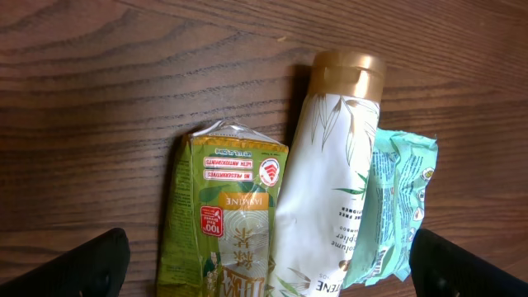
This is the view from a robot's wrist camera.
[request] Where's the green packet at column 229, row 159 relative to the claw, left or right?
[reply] That's left.
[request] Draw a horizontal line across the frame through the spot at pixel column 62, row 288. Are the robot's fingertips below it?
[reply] No.
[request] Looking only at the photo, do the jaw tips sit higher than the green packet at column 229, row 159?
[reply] No.
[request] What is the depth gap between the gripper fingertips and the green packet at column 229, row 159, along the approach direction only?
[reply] 45 mm forward.
